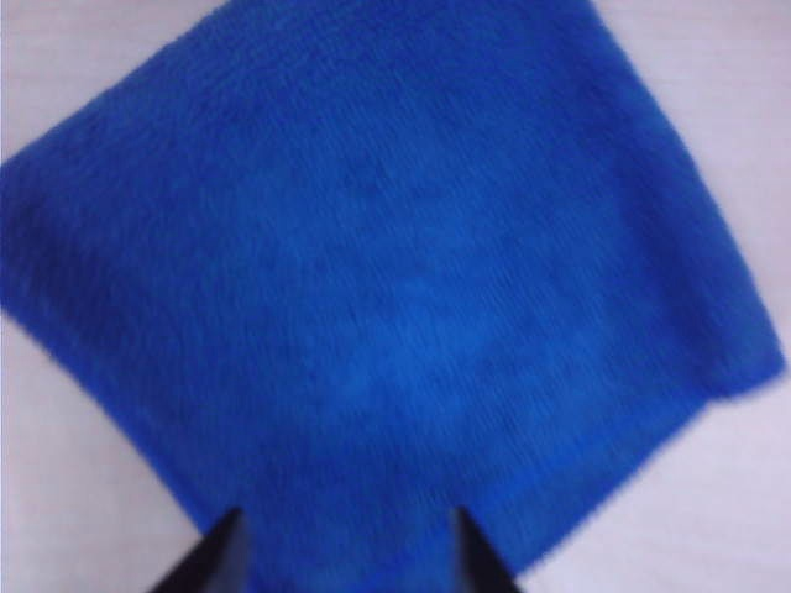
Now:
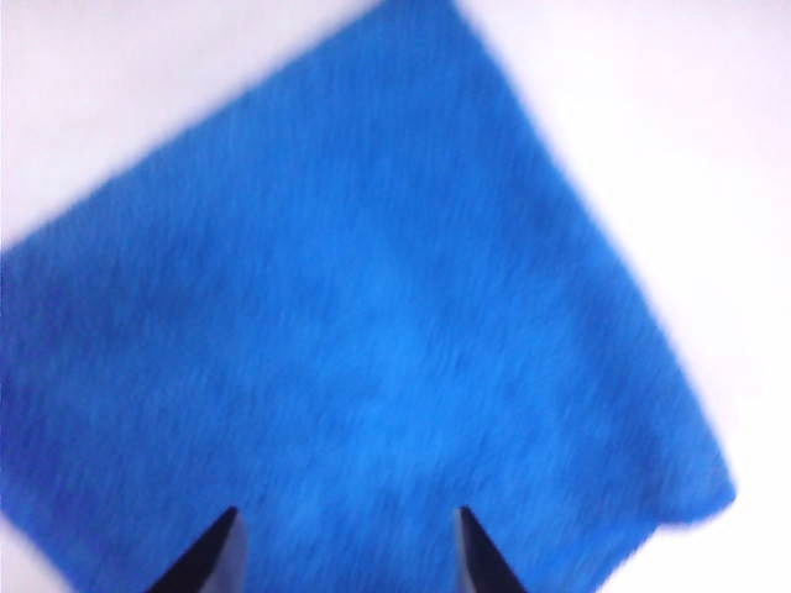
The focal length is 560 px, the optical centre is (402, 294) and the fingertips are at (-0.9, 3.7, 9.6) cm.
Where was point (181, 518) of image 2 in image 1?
[238, 388]
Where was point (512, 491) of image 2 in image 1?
[556, 371]
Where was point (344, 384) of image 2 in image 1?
[388, 265]
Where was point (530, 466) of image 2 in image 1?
[575, 347]
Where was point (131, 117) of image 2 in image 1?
out of view
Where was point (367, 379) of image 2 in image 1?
[411, 260]
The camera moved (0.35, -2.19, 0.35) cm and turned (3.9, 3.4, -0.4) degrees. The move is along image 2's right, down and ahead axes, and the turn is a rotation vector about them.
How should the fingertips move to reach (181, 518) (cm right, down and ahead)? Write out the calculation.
Match in image 1: (238, 388)
Lens distortion: small
Corrected for the turn = (238, 388) rotated by (-3.9, -3.4, 0.4) degrees = (198, 429)
Parallax in y = 429 - 518 = -89 px
Pixels from centre = 429 - 294 = 135 px
Depth = (focal length × move down - pixels from centre × move ahead) / parallax = (560 × (-2.19) - 135 × 0.35) / (-89) = (-1226.4 - 47.25) / (-89) = -1273.65 / (-89) = 14.3 cm
Right of the camera = (x - centre x) × depth / focal length = (181 - 402) × 14.3 / 560 = -5.6 cm
Down from the camera = (y - centre y) × depth / focal length = (518 - 294) × 14.3 / 560 = 5.7 cm
From the fingertips = (right, down, depth) - fingertips = (-5.6, 5.7, 14.3) - (-0.9, 3.7, 9.6) = (-4.7, 2.0, 4.7) cm
Between the fingers? no
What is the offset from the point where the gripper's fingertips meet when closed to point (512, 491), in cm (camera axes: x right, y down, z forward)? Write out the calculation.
Match in image 1: (556, 371)
Lens distortion: small
Corrected for the turn = (556, 371) rotated by (-3.9, -3.4, 0.4) degrees = (522, 410)
Parallax in y = 410 - 491 = -81 px
Pixels from centre = 410 - 294 = 116 px
Depth = (focal length × move down - pixels from centre × move ahead) / parallax = (560 × (-2.19) - 116 × 0.35) / (-81) = (-1226.4 - 40.6) / (-81) = -1267 / (-81) = 15.6 cm
Right of the camera = (x - centre x) × depth / focal length = (512 - 402) × 15.6 / 560 = 3.1 cm
Down from the camera = (y - centre y) × depth / focal length = (491 - 294) × 15.6 / 560 = 5.5 cm
From the fingertips = (right, down, depth) - fingertips = (3.1, 5.5, 15.6) - (-0.9, 3.7, 9.6) = (4.0, 1.8, 6.0) cm
Between the fingers? no
